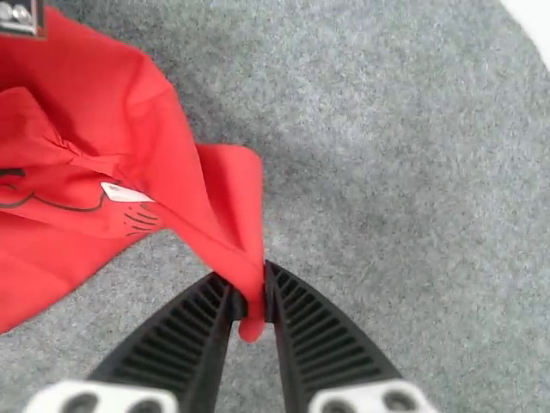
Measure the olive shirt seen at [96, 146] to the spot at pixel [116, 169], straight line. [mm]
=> not visible
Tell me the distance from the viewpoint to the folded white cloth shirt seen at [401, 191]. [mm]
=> not visible
